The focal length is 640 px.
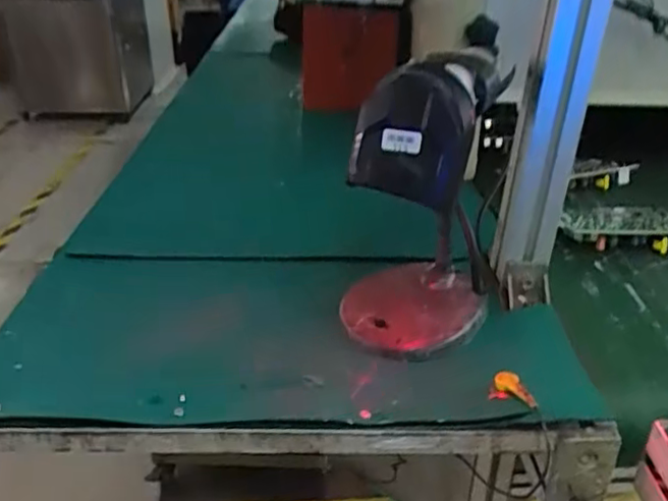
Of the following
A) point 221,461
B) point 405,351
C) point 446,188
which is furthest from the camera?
point 221,461

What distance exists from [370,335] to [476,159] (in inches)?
17.11

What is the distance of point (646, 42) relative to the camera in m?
0.71

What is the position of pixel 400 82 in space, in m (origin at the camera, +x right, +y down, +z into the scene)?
(0.040, -0.101, 0.388)

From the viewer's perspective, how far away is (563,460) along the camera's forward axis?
0.44 metres

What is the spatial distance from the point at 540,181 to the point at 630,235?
17.0cm

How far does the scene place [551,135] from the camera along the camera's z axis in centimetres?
52.0

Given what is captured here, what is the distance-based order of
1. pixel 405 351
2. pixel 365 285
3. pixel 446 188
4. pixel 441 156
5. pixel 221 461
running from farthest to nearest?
pixel 221 461
pixel 365 285
pixel 405 351
pixel 446 188
pixel 441 156

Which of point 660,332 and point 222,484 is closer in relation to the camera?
point 660,332

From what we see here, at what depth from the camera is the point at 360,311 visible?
20.64 inches

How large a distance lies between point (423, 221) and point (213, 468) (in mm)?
1006

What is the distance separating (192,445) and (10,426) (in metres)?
0.12

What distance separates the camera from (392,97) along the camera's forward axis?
0.39 m

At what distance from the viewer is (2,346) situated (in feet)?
1.63

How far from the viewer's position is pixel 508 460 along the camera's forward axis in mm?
655

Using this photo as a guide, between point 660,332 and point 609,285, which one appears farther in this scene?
point 609,285

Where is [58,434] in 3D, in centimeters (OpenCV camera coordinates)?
(-18.1, 12.1, 42.2)

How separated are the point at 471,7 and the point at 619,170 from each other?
0.893 ft

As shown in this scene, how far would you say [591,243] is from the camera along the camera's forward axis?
0.65 m

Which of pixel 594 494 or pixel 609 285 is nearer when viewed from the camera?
pixel 594 494

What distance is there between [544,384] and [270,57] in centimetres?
105.0

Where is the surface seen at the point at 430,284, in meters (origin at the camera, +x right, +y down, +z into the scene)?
(0.082, 0.029, 0.549)

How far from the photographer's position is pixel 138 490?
1.27 m
